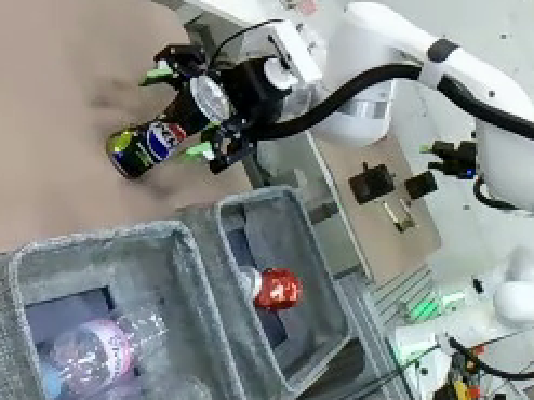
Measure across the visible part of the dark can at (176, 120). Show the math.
Physical size ~ 13.9 cm
Edge pixels: (113, 163), (221, 91)
Size in pixels = sqrt((221 - 113)**2 + (163 - 91)**2) = 130 px
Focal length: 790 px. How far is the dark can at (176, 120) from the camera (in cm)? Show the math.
Distance from the camera = focal length * physical size / size in pixels = 790 * 13.9 / 130 = 84.5 cm
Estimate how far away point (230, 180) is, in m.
1.095
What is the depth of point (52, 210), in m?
0.693
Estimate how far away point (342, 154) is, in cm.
215.2
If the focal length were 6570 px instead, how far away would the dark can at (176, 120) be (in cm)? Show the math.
Distance from the camera = focal length * physical size / size in pixels = 6570 * 13.9 / 130 = 702.5 cm
